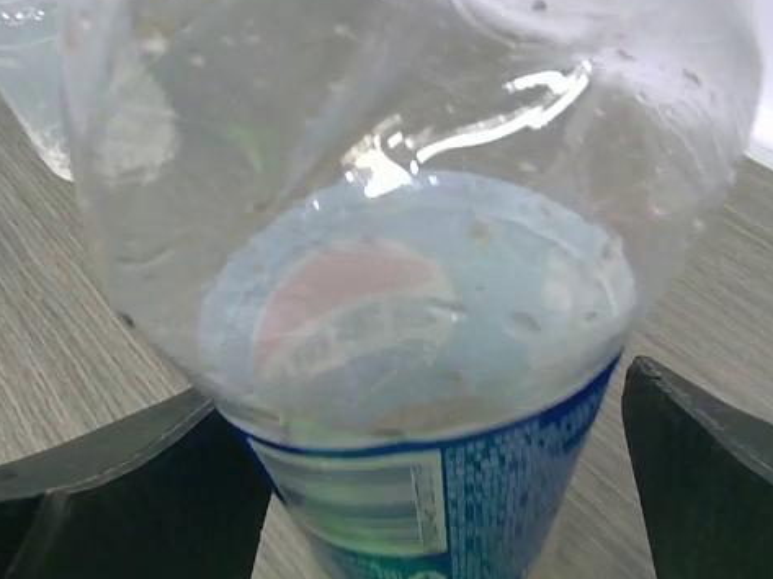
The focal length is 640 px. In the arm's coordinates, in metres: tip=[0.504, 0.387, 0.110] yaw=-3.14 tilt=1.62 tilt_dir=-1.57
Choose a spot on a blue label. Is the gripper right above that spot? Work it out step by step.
Blue label: at (427, 529)
Going straight down, the gripper lands at: (449, 520)
Offset right in the picture ≈ -0.003 m
Offset up in the picture ≈ -0.050 m
Picture right, in the arm's axes = (cos(yaw), sin(yaw)) = (cos(-3.14), sin(-3.14)) = (-1.000, -0.002)
Picture up, in the arm's axes = (-sin(yaw), cos(yaw)) = (0.002, -1.000)
Move = offset right * picture right + offset up * picture up = -0.003 * (-1.000, -0.002) + (-0.050) * (0.002, -1.000) = (0.003, 0.050) m
New position = tip + move = (0.504, 0.387) + (0.003, 0.050) = (0.507, 0.437) m
Distance to move = sqrt(0.003^2 + 0.050^2) = 0.050 m
Lined up (within 0.02 m)? 0.050 >= 0.02, so no
